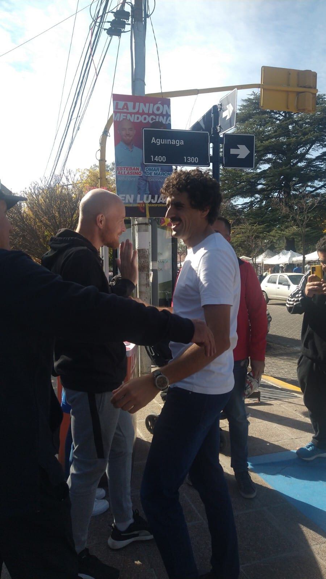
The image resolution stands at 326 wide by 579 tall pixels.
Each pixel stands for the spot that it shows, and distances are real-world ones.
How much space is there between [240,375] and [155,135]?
2.95 meters

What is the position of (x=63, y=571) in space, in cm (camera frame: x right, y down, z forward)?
(-33, 92, 134)

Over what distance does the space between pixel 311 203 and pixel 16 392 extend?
38057 mm

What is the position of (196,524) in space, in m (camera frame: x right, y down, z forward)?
(0.22, 1.54, 2.68)

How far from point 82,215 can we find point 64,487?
54.3 inches

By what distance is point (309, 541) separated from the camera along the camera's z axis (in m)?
2.52

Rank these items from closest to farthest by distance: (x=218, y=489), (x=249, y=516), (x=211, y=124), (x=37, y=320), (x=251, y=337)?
(x=37, y=320) < (x=218, y=489) < (x=249, y=516) < (x=251, y=337) < (x=211, y=124)

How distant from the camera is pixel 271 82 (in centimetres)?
748

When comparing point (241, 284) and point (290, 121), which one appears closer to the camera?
point (241, 284)

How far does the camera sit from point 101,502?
2900 millimetres

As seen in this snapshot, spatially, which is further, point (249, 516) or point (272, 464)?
point (272, 464)

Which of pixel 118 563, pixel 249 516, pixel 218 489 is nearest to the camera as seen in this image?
pixel 218 489

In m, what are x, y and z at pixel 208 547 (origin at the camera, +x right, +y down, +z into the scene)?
(0.27, 1.55, 2.46)

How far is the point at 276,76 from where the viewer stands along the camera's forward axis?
750cm

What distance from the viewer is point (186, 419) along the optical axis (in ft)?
5.93

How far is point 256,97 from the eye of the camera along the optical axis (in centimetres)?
4441

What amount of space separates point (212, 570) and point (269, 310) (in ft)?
56.6

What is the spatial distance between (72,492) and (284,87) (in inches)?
304

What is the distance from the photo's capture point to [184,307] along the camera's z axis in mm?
1911

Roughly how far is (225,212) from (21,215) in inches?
1076

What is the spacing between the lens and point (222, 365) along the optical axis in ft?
6.21

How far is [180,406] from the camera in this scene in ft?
5.99

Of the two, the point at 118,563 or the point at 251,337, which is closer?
the point at 118,563
